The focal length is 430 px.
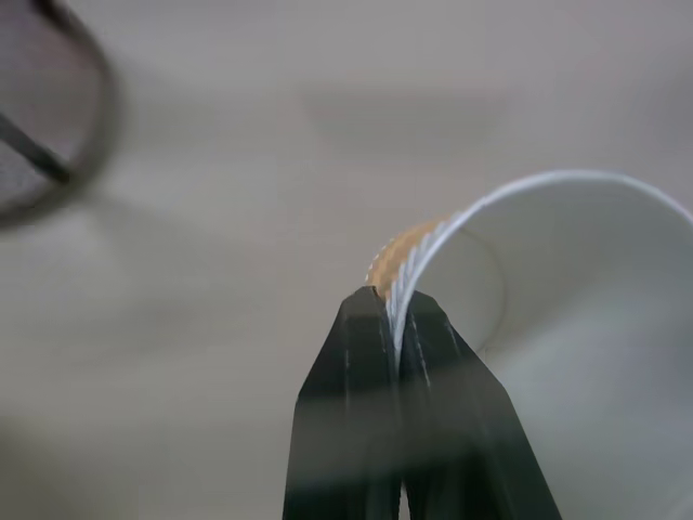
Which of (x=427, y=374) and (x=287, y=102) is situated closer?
(x=427, y=374)

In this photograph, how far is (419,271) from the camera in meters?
0.079

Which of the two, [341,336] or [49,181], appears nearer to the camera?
[341,336]

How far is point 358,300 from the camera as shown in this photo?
3.18 inches

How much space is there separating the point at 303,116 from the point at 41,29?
0.114 m

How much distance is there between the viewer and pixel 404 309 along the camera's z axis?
0.248ft

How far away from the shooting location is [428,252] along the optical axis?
0.265 feet

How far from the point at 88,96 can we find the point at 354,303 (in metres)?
0.166

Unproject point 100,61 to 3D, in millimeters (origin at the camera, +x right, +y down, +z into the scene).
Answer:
(-103, -85, 181)

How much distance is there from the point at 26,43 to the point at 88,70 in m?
0.025

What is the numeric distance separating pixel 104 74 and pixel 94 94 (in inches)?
0.40

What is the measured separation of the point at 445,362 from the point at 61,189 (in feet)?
0.565

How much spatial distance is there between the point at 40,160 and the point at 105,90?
0.131 feet

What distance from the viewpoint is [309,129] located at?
20.1cm

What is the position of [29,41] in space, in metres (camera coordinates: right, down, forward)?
(-0.129, -0.091, 0.175)

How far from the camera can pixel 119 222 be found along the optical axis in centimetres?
17.5

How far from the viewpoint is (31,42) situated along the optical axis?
0.175 meters

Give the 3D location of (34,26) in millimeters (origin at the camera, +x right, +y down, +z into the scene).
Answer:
(-128, -98, 176)

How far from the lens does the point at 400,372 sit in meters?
0.070

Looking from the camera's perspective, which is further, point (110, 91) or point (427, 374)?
point (110, 91)

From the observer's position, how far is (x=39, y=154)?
0.556ft
